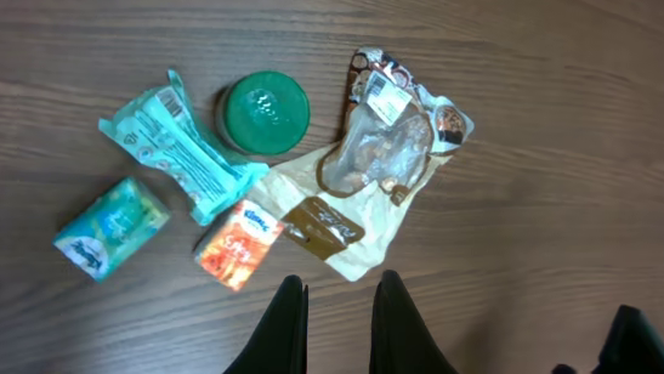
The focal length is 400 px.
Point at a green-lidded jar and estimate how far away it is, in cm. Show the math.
Location: (262, 111)
Edges: (220, 113), (310, 113)
Span in the image = 310 - 220 = 90 px
True span ≈ 6.9 cm
Distance from the camera = focal length × true span / span in the image = 400 × 6.9 / 90 = 30.7 cm
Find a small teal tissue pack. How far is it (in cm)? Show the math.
Location: (112, 226)
Edges: (74, 262), (151, 194)
Span in the image = √((151 - 74)² + (262 - 194)²) = 103 px
True span ≈ 7.9 cm
Distance from the camera = focal length × true span / span in the image = 400 × 7.9 / 103 = 30.7 cm
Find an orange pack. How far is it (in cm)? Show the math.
Location: (238, 244)
Edges: (212, 275), (261, 210)
Span in the image = √((261 - 212)² + (275 - 210)²) = 81 px
True span ≈ 7.2 cm
Distance from the camera = focal length × true span / span in the image = 400 × 7.2 / 81 = 35.6 cm
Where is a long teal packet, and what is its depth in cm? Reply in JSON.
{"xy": [176, 146], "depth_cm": 32.8}
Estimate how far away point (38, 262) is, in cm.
32.6
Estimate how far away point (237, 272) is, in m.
0.359
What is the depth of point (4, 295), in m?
0.319
